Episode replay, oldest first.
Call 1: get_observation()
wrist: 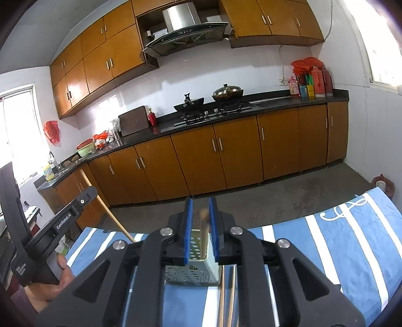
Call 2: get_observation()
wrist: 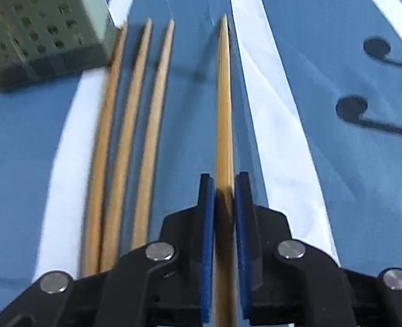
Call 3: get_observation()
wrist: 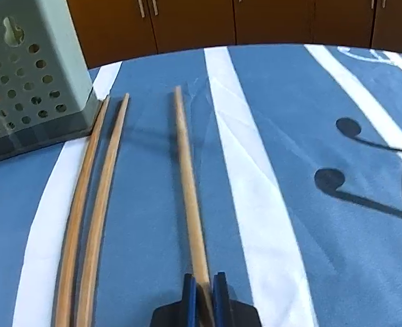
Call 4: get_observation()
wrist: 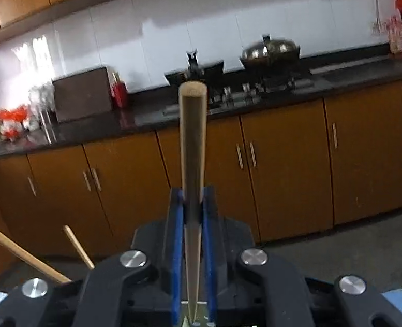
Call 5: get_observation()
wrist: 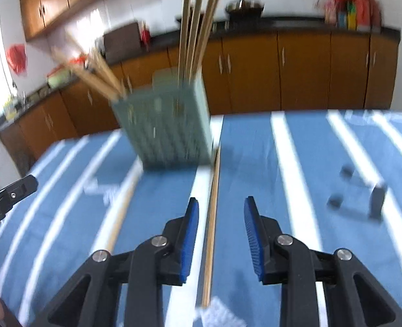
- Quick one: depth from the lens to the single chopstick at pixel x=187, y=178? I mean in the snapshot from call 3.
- 0.6 ft
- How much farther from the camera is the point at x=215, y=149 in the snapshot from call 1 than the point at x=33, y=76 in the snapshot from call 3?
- 3.8 ft
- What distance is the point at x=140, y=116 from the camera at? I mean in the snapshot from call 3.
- 0.8 ft
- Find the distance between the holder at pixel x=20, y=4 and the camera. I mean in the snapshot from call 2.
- 0.7 ft
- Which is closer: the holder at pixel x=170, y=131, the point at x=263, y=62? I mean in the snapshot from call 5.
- the holder at pixel x=170, y=131
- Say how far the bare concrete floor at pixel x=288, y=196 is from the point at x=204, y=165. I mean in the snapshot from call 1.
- 2.8 ft
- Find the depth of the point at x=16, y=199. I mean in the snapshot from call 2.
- 0.7 ft
